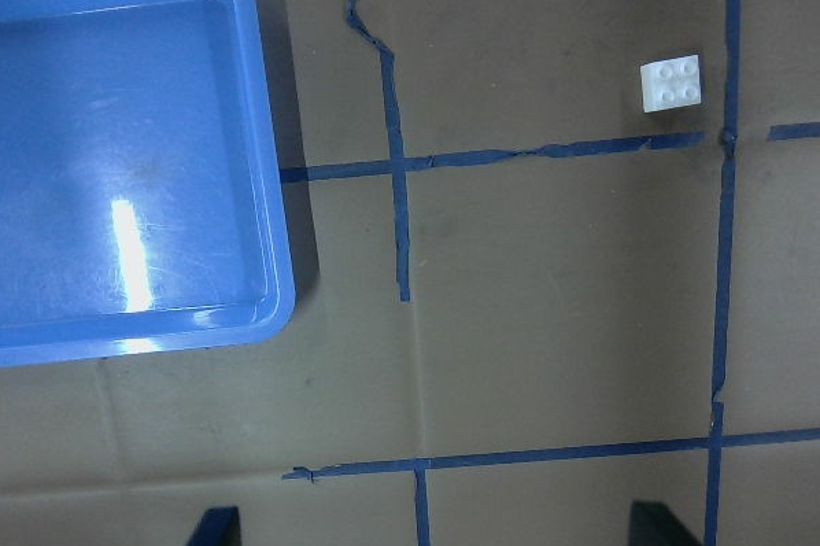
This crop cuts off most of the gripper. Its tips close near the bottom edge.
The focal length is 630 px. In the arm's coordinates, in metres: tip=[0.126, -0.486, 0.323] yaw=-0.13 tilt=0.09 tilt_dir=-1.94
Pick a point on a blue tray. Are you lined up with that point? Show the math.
Blue tray: pixel (114, 225)
Where the gripper would land: (409, 288)
Offset right in the picture: about -0.219 m
Offset up in the picture: about 0.051 m
Picture right, in the arm's axes = (cos(yaw), sin(yaw)) = (cos(-0.13), sin(-0.13)) = (0.992, -0.130)
Picture up, in the arm's axes = (-sin(yaw), cos(yaw)) = (0.130, 0.992)
Move = offset right * picture right + offset up * picture up = -0.219 * (0.992, -0.130) + 0.051 * (0.130, 0.992) = (-0.211, 0.079) m
New position = tip + move = (0.126, -0.486) + (-0.211, 0.079) = (-0.085, -0.407) m
Length of the move = sqrt((-0.211)^2 + 0.079^2) = 0.225 m
Lined up (within 0.02 m)? 0.225 >= 0.02, so no
